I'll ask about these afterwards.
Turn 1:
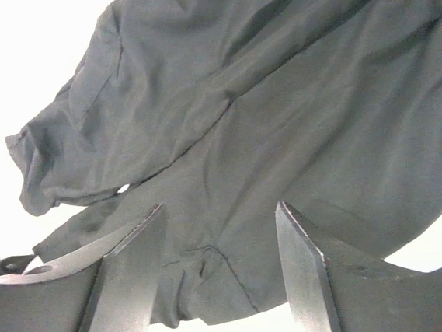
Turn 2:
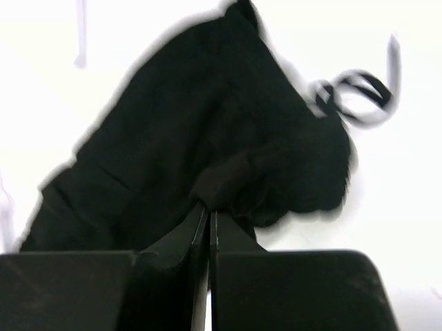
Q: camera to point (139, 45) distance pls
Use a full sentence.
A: In camera coordinates, point (139, 45) has a depth of 29.6 cm.
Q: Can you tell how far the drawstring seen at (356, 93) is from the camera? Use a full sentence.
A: From the lens, the drawstring seen at (356, 93) is about 23.2 cm away.
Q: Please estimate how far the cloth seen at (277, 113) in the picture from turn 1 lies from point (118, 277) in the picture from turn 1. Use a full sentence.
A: Measured point to point, the cloth seen at (277, 113) in the picture from turn 1 and point (118, 277) in the picture from turn 1 are 19.5 cm apart.
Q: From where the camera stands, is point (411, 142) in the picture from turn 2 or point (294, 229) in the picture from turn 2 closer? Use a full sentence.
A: Point (411, 142) in the picture from turn 2 and point (294, 229) in the picture from turn 2 differ in depth, and the closer of them is point (411, 142) in the picture from turn 2.
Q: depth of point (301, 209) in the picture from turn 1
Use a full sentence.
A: The camera is separated from point (301, 209) in the picture from turn 1 by 25.5 cm.
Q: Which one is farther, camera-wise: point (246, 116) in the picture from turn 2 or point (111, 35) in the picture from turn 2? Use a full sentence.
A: Of point (246, 116) in the picture from turn 2 and point (111, 35) in the picture from turn 2, the one with the larger depth is point (111, 35) in the picture from turn 2.
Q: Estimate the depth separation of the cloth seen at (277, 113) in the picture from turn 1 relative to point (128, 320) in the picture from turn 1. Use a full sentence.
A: The range offset of the cloth seen at (277, 113) in the picture from turn 1 beyond point (128, 320) in the picture from turn 1 is 15.4 cm.
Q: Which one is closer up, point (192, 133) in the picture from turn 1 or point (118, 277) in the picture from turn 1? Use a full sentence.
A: Point (192, 133) in the picture from turn 1 and point (118, 277) in the picture from turn 1 differ in depth, and the closer of them is point (118, 277) in the picture from turn 1.
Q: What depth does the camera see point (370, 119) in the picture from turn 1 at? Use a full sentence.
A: The estimated depth of point (370, 119) in the picture from turn 1 from the camera is 20.5 cm.
